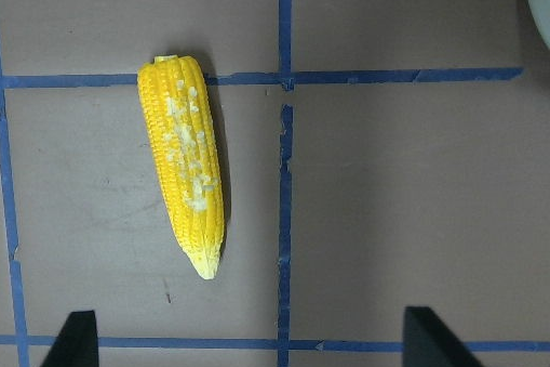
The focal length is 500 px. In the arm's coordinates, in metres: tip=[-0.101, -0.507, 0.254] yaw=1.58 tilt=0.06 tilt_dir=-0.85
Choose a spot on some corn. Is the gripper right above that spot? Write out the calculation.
Corn: at (172, 87)
Going straight down, the gripper lands at: (239, 160)
Offset right in the picture ≈ -0.048 m
Offset up in the picture ≈ 0.065 m
Picture right, in the arm's axes = (cos(yaw), sin(yaw)) = (cos(1.58), sin(1.58)) = (-0.009, 1.000)
Picture up, in the arm's axes = (-sin(yaw), cos(yaw)) = (-1.000, -0.009)
Move = offset right * picture right + offset up * picture up = -0.048 * (-0.009, 1.000) + 0.065 * (-1.000, -0.009) = (-0.065, -0.049) m
Target = tip + move = (-0.101, -0.507) + (-0.065, -0.049) = (-0.166, -0.556) m
Distance to move = sqrt((-0.065)^2 + (-0.049)^2) = 0.081 m
Lined up (within 0.02 m)? 0.081 >= 0.02, so no
